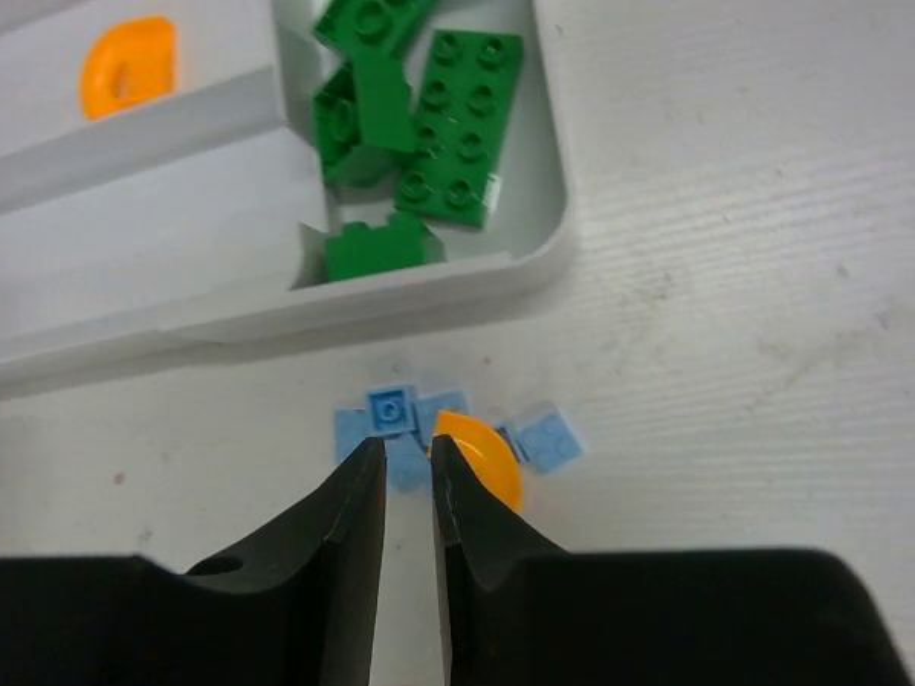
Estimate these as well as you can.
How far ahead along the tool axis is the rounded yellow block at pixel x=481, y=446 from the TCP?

0.9 in

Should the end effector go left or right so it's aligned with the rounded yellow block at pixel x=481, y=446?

right

